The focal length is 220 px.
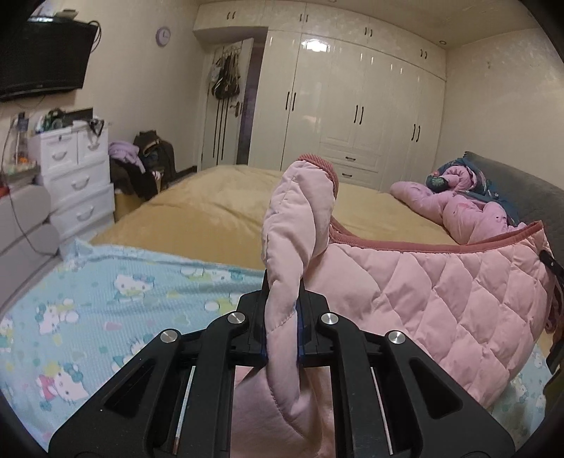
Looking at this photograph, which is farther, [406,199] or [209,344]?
[406,199]

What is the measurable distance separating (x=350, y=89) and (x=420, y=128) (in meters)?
1.019

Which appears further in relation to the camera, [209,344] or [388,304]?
[388,304]

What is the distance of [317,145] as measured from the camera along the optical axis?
2.371m

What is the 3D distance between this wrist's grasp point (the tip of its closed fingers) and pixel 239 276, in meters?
0.347

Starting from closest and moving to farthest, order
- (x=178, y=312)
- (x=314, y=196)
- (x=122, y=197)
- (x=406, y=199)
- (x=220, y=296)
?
1. (x=314, y=196)
2. (x=178, y=312)
3. (x=220, y=296)
4. (x=122, y=197)
5. (x=406, y=199)

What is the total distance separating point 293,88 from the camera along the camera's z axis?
2.101 metres

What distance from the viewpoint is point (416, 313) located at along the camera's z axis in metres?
0.180

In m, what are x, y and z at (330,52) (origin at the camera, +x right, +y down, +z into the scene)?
(0.561, -1.980, 1.873)

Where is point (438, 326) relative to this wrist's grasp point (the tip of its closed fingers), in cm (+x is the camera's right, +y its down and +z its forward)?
(16.7, 7.3, 3.7)

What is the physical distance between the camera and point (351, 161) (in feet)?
7.931

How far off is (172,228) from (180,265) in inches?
7.93

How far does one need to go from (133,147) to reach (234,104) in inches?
62.34

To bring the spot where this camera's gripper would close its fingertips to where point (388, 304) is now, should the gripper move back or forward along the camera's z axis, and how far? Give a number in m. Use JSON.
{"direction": "forward", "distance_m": 0.051}

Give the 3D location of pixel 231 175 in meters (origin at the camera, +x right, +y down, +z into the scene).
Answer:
(-0.308, -0.299, 1.277)

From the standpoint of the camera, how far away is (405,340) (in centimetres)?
5.9

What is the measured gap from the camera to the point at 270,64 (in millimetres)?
1984

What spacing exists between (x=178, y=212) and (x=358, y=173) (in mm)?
2267

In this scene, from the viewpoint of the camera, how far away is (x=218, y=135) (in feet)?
9.057

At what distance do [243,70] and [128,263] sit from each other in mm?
2722

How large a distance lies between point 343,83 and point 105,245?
2.589 metres

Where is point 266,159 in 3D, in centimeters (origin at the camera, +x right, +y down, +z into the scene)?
(-18.0, -77.1, 246.8)

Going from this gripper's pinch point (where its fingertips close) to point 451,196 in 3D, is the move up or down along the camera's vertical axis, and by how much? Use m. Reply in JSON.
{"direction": "up", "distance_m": 0.215}

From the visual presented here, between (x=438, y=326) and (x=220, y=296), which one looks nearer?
(x=438, y=326)

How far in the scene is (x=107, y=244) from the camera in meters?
0.454

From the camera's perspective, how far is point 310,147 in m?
2.386

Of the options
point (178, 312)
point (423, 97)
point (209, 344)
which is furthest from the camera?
point (423, 97)
